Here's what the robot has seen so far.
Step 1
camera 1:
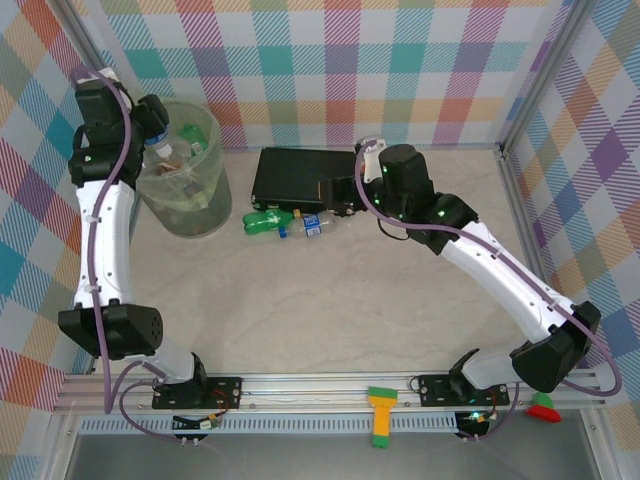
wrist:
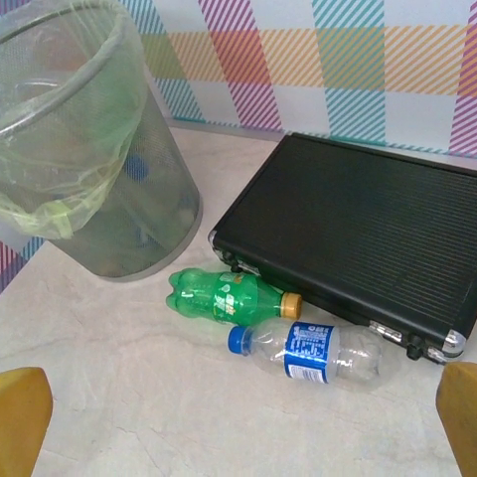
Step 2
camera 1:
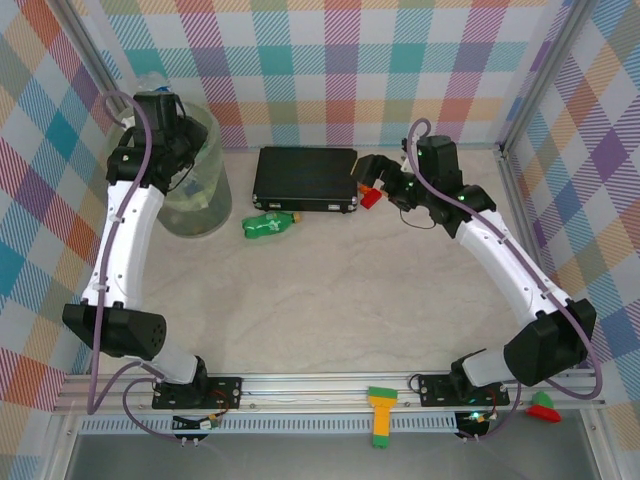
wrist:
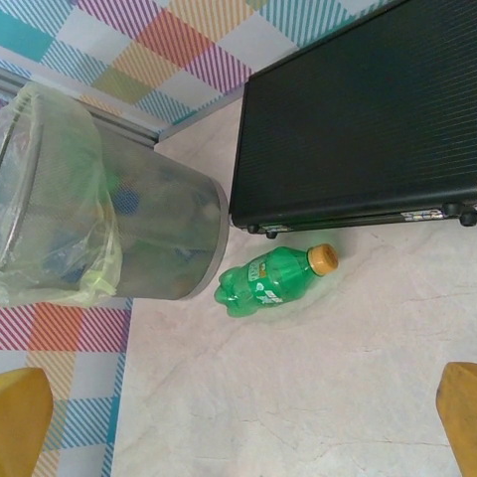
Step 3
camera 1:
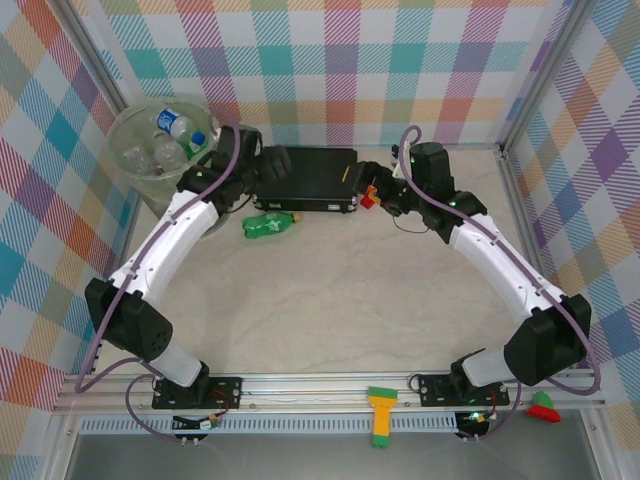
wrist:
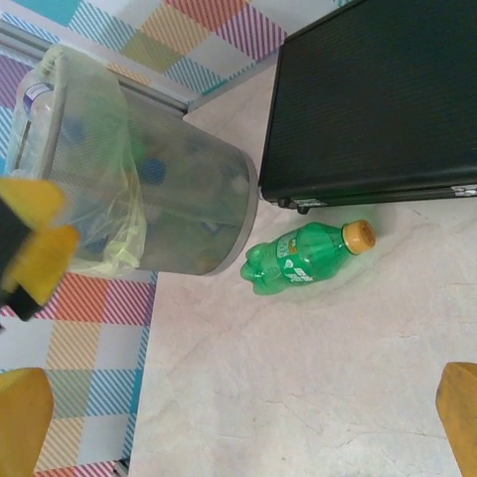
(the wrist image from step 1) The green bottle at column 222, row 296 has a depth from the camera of 43.6 cm.
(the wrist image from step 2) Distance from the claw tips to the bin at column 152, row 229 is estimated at 41.8 cm.
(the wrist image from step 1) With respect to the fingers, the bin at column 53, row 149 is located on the left.
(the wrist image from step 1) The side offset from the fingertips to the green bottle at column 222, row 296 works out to 1.9 cm left.
